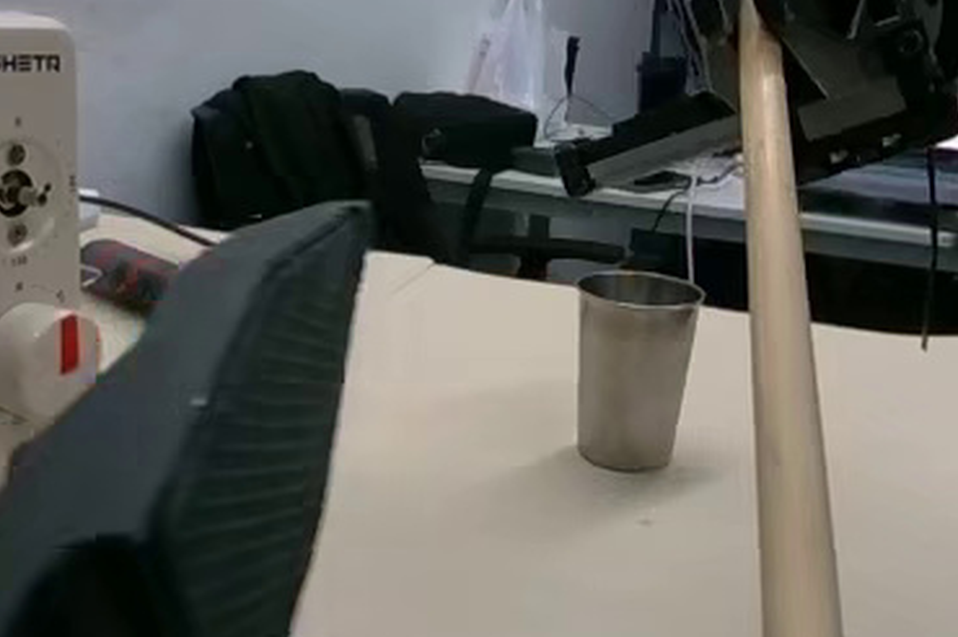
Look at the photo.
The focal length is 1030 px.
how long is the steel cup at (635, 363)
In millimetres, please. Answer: 98 mm
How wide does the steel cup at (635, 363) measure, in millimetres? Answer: 52 mm
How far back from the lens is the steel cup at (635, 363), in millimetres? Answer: 480 mm
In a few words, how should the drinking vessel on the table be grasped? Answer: Gently, around its sides.
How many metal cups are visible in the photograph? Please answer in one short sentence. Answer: There is one metal cup visible.
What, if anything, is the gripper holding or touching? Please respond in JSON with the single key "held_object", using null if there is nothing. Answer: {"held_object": null}
